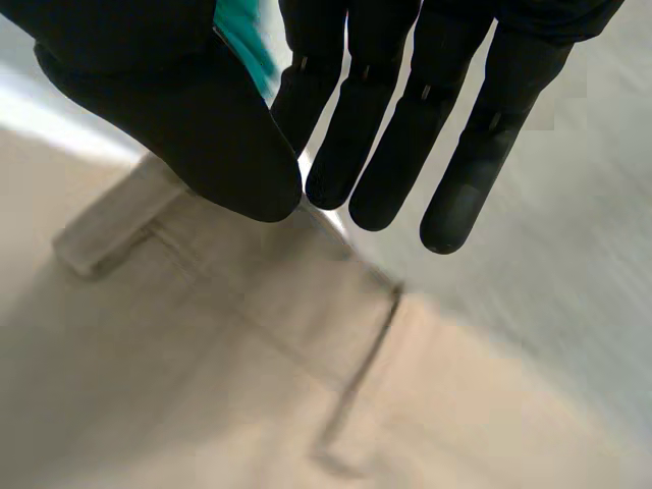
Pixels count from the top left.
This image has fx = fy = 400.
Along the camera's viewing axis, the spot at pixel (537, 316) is 56 cm out.
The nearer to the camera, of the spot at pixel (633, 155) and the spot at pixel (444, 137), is the spot at pixel (633, 155).
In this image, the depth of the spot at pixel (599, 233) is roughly 55 cm.
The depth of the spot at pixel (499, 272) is 60 cm.
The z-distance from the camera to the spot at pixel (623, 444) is 48 cm.
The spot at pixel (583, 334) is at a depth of 53 cm.
